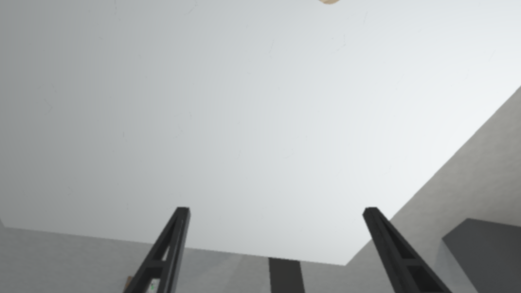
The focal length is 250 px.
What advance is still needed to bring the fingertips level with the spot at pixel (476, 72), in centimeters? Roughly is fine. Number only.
26
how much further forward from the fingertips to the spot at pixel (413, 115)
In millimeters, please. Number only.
260
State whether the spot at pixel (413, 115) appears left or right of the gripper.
right
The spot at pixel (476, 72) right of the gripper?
Yes
